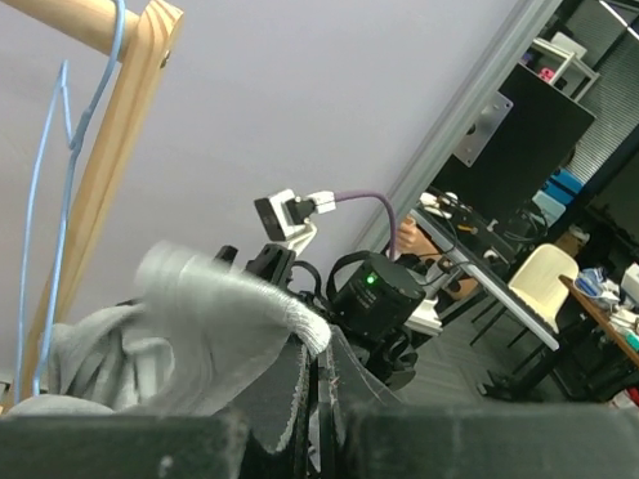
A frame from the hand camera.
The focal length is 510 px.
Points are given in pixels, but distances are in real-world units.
The segment joining the spot at pixel 215,92 and the spot at pixel 608,198 has a length of 4.6m.
From the viewpoint of this photo, the spot at pixel 591,223 is 4.4m away.
The distance between the lens and the spot at pixel 7,99 is 0.5m.
The spot at pixel 576,328 lies at a distance from the spot at pixel 184,70 of about 3.2m.
